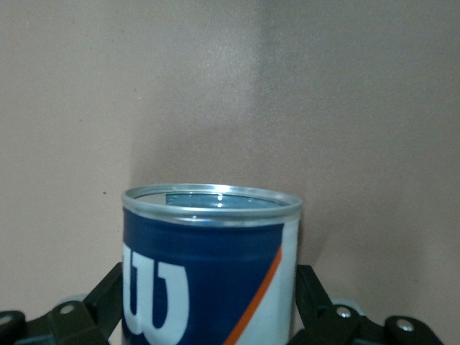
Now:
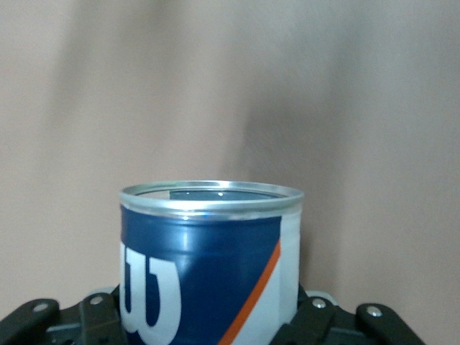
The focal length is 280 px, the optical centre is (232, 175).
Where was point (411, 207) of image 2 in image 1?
[413, 89]
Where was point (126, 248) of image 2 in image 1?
on the gripper
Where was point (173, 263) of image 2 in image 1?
moved
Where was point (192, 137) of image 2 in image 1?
[77, 48]
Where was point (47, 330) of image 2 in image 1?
on the gripper
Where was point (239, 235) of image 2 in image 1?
moved
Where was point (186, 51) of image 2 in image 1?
out of view
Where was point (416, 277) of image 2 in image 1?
[430, 190]
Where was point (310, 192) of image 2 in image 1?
[262, 95]
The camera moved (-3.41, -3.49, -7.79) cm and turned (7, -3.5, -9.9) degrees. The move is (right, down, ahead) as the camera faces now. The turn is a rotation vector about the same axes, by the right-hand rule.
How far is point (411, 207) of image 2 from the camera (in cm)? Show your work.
Match in image 1: (413, 89)
Lens distortion: small
With the camera's turn undone = (413, 89) rotated by (-7, 3.5, 9.9) degrees = (443, 156)
Disparity in y = 156 − 207 = -51 px
Pixels from centre = 156 − 175 = -19 px
Depth = (focal length × move down − pixels from centre × move ahead) / disparity = (280 × (-3.49) − (-19) × (-7.79)) / (-51) = (-977.2 − 148.01) / (-51) = -1125.21 / (-51) = 22.1 cm
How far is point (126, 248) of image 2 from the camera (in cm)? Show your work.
Match in image 1: it moves with the camera, so can't triangulate
Estimated depth ≈ 9.5 cm
